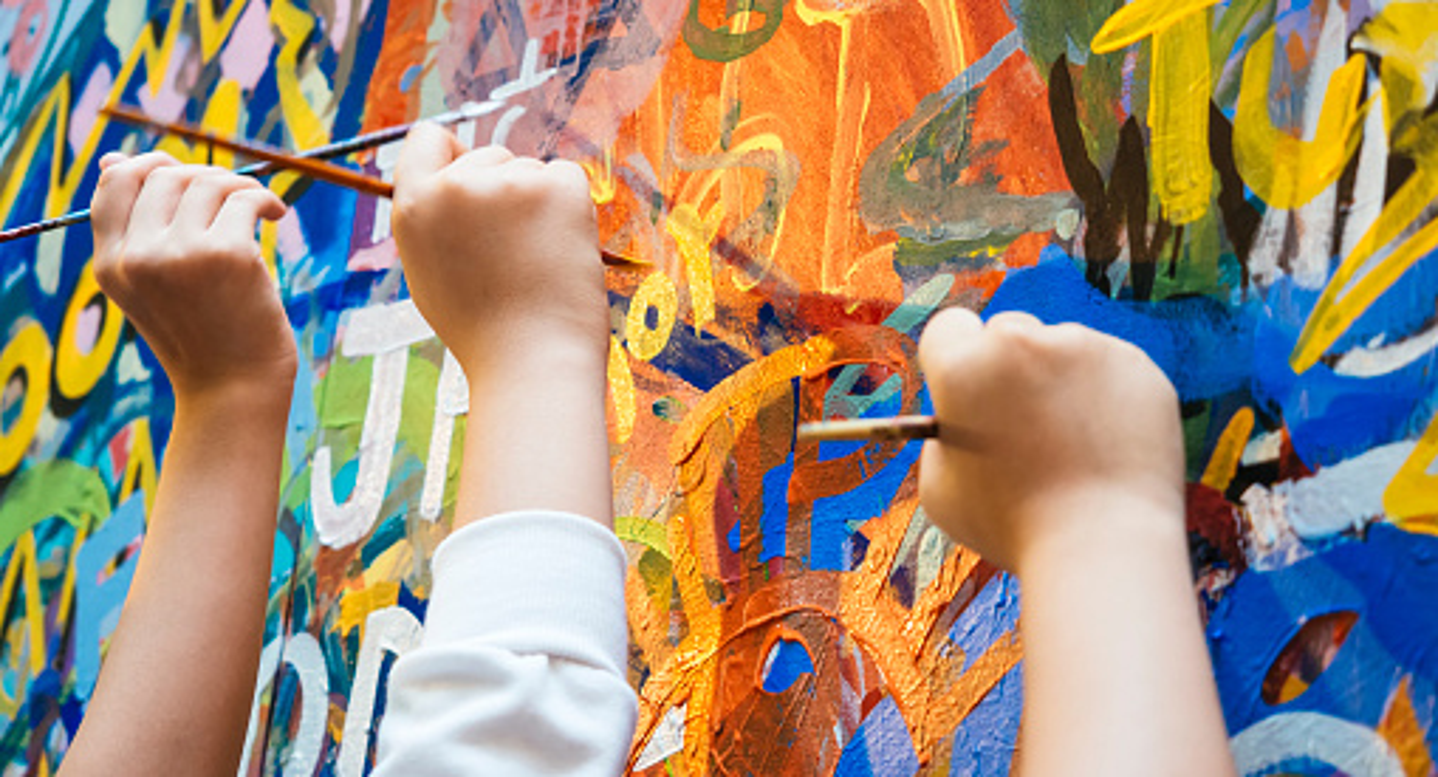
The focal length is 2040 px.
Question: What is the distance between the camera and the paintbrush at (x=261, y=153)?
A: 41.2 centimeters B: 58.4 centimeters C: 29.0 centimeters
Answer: B

